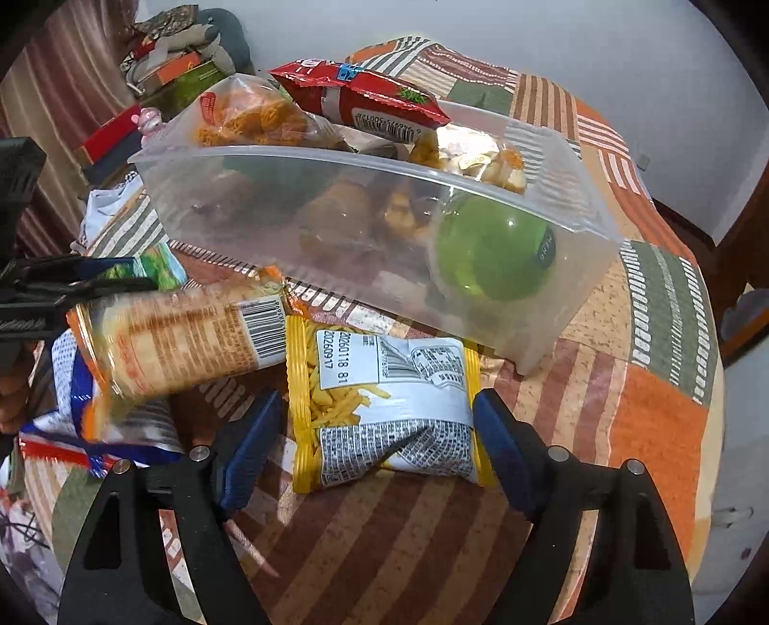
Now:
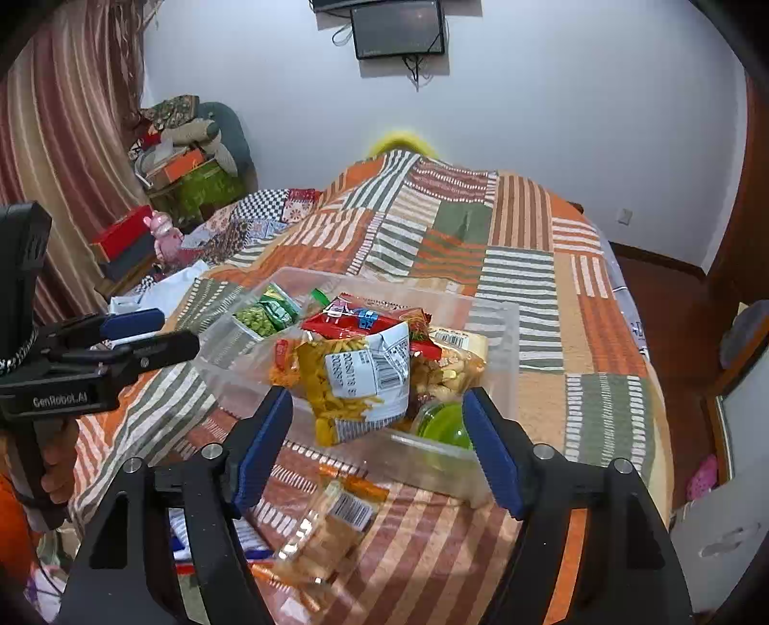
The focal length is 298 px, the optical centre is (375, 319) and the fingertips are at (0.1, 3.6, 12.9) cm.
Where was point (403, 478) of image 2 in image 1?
[412, 315]
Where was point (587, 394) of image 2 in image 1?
[642, 260]
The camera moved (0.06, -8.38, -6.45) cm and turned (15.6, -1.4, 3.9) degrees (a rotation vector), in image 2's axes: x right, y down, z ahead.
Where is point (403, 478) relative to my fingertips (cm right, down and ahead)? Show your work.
Match in image 1: (412, 315)
Lens distortion: too large to triangulate
Depth by eye ≈ 18.7 cm
Right of the camera ≈ 2.0 cm
Down from the camera ≈ 11.2 cm
Offset = (right, down, depth) - fingertips = (2.0, 11.2, 18.7) - (0.1, 3.6, 12.9) = (1.9, 7.6, 5.8) cm
Is that point where the fingertips would close? no
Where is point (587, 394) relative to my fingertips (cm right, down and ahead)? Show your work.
Match in image 1: (642, 260)
Lens distortion: too large to triangulate
Depth by eye ≈ 21.3 cm
Right of the camera ≈ 19.2 cm
Down from the camera ≈ 6.9 cm
Offset = (right, down, depth) - fingertips = (19.2, 6.9, 21.3) - (0.1, 3.6, 12.9) = (19.1, 3.3, 8.4) cm
Is that point where the fingertips would close? no
